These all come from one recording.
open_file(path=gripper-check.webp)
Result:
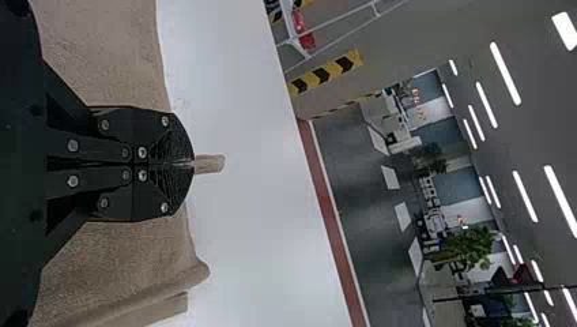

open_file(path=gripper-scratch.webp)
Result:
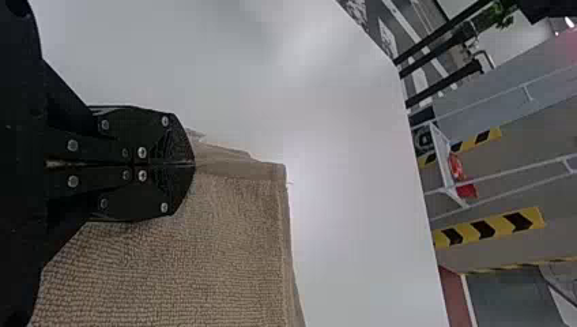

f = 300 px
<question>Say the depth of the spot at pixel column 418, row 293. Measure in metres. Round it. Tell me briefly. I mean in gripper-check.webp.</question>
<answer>Somewhere near 5.5 meters.</answer>
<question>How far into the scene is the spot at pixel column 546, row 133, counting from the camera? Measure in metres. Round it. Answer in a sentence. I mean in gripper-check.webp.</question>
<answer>I'd say 4.6 meters.</answer>
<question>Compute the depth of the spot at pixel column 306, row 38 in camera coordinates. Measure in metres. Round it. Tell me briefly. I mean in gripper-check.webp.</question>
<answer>Roughly 2.1 meters.</answer>
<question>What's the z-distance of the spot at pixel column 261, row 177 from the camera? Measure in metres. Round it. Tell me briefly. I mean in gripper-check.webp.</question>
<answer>0.4 meters.</answer>
